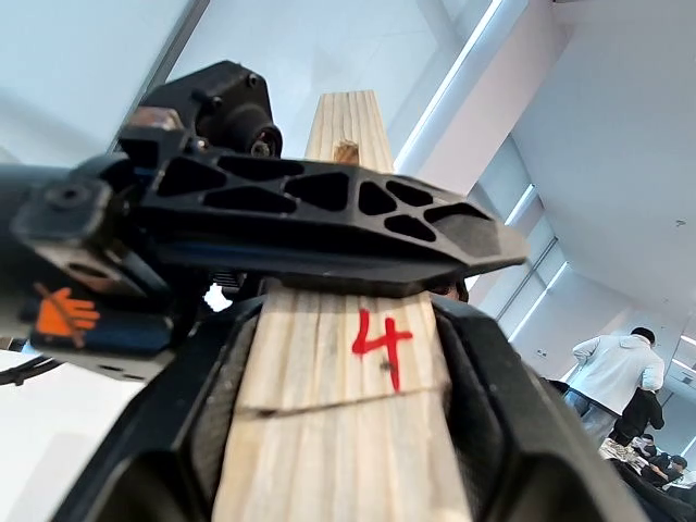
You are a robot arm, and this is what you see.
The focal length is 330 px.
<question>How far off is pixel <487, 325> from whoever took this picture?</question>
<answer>68 millimetres</answer>
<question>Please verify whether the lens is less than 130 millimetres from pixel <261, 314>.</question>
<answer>yes</answer>
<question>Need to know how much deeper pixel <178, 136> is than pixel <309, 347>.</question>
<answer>22 millimetres</answer>
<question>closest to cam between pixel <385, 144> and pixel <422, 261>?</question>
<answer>pixel <422, 261></answer>
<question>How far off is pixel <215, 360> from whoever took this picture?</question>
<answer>66 millimetres</answer>
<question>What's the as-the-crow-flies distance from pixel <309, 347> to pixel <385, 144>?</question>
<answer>105 millimetres</answer>
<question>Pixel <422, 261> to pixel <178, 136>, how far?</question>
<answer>76 millimetres</answer>
